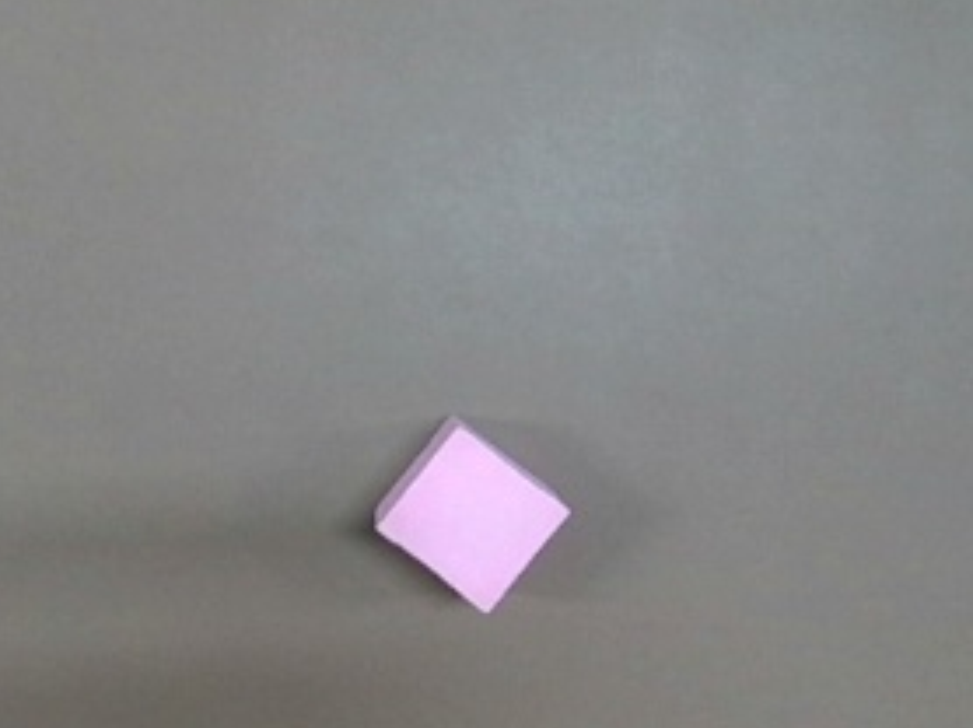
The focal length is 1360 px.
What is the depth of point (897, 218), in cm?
63.6
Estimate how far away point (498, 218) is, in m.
0.640
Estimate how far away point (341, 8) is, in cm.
63.3
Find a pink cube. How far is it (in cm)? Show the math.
Location: (470, 509)
Edges: (411, 469), (530, 562)
Apparent span = √((530 - 411)² + (562 - 469)²) = 151 px
True span ≈ 6.6 cm
Distance from the camera = focal length · true span / apparent span = 1360 · 6.6 / 151 = 59.4 cm
